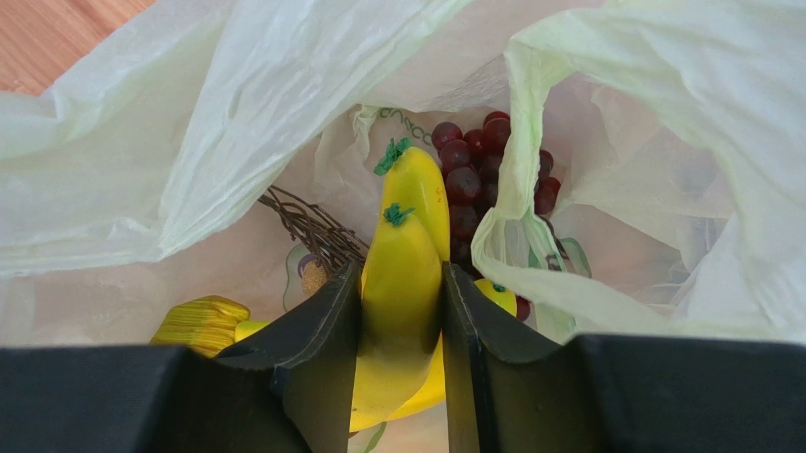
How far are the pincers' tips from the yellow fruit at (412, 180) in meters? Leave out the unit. 0.035
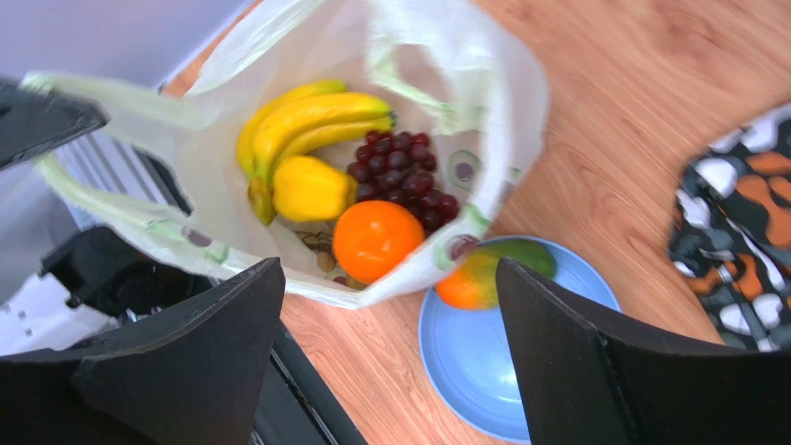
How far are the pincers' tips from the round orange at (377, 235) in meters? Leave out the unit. 0.197
